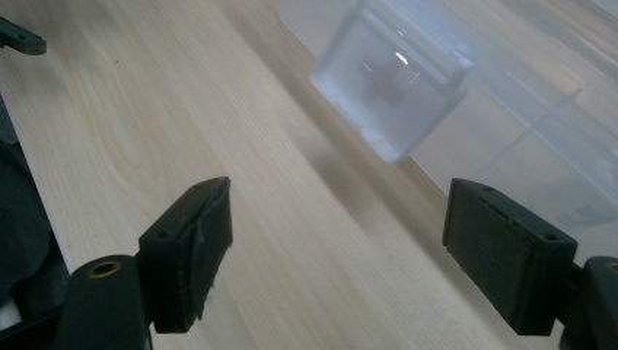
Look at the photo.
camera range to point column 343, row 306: 176 mm
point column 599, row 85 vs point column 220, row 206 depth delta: 142 mm
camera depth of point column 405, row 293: 178 mm
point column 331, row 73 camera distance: 168 mm
